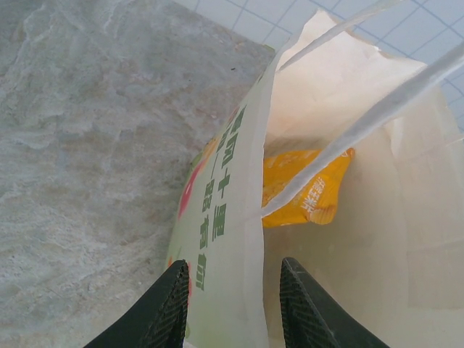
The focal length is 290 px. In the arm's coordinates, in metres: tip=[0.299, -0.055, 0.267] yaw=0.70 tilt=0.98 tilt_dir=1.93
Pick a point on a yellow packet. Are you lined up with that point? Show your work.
Yellow packet: pixel (315, 204)
Spot straight below the gripper: (126, 293)
Error right in the picture ≈ 0.091 m
Error up in the picture ≈ 0.053 m
Picture right, in the arm's axes = (cos(yaw), sin(yaw)) = (cos(0.70), sin(0.70)) = (0.765, 0.644)
Picture up, in the arm's axes = (-sin(yaw), cos(yaw)) = (-0.644, 0.765)
Move = error right × picture right + error up × picture up = 0.091 × (0.765, 0.644) + 0.053 × (-0.644, 0.765) = (0.035, 0.099) m
Target = tip + move = (0.299, -0.055) + (0.035, 0.099) = (0.334, 0.044) m
Distance to move = √(0.035² + 0.099²) = 0.105 m
Lined up (within 0.02 m)? 0.105 ≥ 0.02, so no
